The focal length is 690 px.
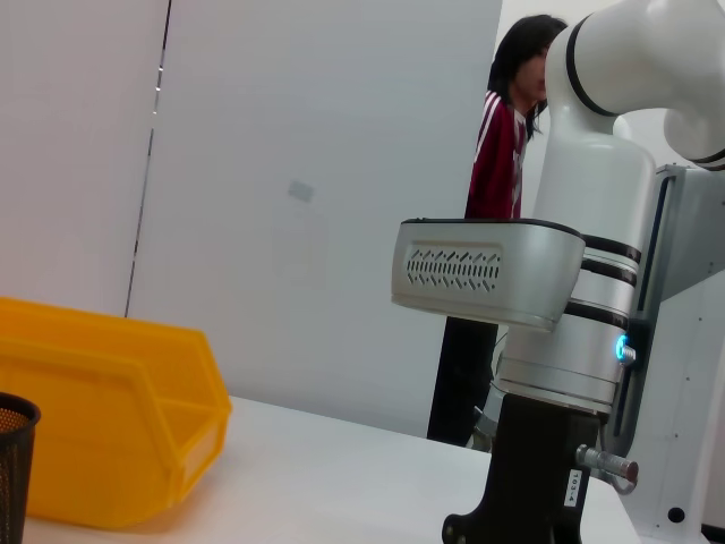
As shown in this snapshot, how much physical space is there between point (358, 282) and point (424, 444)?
20.7cm

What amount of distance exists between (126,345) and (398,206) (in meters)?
0.383

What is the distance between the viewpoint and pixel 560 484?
1.285 feet

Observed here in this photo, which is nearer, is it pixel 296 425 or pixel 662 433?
pixel 296 425

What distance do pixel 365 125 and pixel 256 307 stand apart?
0.850 ft

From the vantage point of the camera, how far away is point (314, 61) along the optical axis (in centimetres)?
83.4

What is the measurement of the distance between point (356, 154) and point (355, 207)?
0.210 feet

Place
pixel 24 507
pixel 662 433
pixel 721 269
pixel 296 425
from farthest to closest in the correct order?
1. pixel 662 433
2. pixel 721 269
3. pixel 296 425
4. pixel 24 507

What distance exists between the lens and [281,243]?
2.777 ft

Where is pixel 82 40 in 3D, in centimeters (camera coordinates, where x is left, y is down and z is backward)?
(27.1, -23.3, -69.2)

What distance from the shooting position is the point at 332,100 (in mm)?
834

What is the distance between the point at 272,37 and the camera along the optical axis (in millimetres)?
838

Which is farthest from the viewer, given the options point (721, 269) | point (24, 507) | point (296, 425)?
point (721, 269)

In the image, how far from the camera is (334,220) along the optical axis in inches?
33.04

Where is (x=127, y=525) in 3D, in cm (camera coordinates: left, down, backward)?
(15.4, 16.9, -47.0)

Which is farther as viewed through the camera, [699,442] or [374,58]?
[699,442]

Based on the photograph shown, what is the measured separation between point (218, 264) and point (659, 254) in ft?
4.853

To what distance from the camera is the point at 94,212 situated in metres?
0.768

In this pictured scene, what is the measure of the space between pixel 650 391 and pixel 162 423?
2.049m

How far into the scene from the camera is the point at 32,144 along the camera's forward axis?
64.5cm

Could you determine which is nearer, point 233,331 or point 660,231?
point 233,331

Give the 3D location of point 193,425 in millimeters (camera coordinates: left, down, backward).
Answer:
(130, 122, -558)

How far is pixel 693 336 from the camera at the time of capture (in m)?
2.129
